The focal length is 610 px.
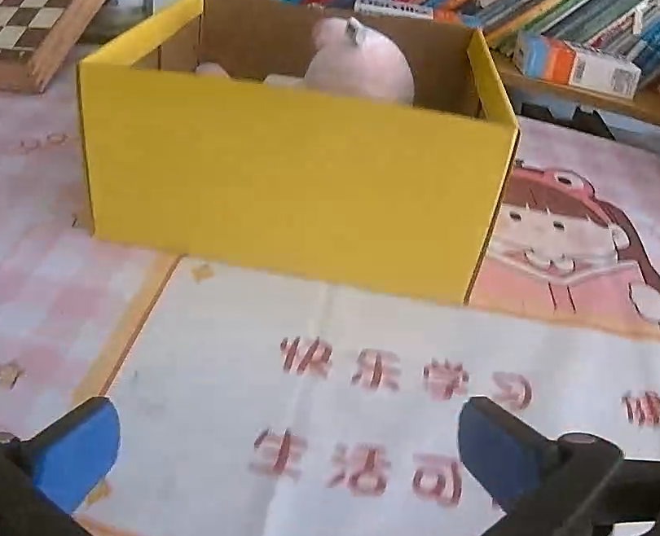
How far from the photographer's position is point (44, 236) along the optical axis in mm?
363

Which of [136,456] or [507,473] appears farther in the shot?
[136,456]

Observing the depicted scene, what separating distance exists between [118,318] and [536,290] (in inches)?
10.25

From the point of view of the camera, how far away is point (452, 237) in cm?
33.6

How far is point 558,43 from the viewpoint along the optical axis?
2.053ft

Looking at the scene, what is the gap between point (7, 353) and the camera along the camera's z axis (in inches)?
11.12

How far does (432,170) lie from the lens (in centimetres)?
31.3

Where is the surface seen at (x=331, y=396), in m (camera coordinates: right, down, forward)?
(0.001, 0.063, 0.295)

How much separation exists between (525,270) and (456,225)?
3.84 inches

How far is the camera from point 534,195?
48.9 cm

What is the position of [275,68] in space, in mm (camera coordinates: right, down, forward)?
(-46, -174, 509)

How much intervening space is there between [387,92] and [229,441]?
0.236m

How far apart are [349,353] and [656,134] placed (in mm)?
533

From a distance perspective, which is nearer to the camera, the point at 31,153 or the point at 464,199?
the point at 464,199

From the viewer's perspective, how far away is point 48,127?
480 millimetres

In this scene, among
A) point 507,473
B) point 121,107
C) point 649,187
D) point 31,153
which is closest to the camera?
point 507,473

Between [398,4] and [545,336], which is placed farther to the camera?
[398,4]

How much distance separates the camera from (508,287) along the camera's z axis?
38.3cm

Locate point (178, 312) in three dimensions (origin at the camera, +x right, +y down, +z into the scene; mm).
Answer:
(-83, 24, 327)

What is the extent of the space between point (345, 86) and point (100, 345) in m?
0.217

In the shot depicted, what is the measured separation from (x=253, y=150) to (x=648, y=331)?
10.99 inches

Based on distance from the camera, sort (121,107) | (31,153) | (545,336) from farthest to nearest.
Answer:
(31,153)
(545,336)
(121,107)

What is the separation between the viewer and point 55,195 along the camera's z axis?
40.1 centimetres
